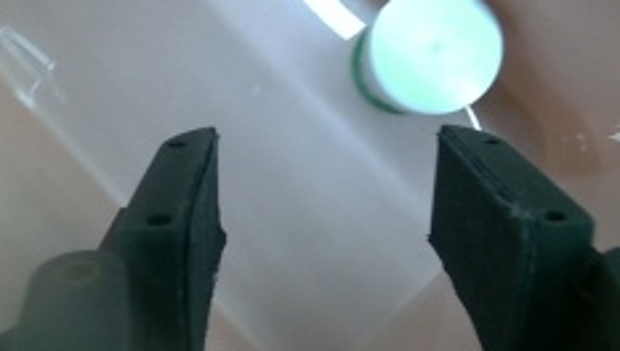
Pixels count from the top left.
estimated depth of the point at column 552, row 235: 7.4 cm.
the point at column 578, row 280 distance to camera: 7.7 cm.
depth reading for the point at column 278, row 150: 22.7 cm.
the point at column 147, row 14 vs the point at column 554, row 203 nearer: The point at column 554, row 203.
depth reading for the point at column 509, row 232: 7.8 cm.
